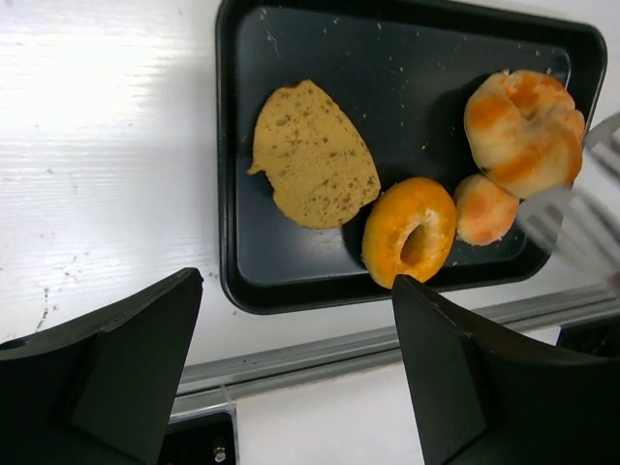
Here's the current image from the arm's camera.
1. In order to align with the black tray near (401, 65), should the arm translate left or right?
right
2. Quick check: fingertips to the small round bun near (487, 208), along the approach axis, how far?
about 0.148 m
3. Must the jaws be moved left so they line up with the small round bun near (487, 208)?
no
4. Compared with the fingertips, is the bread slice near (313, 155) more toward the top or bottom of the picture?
top
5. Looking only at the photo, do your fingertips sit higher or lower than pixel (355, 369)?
higher
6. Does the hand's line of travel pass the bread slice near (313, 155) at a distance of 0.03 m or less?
no
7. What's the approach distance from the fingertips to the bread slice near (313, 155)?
about 0.137 m
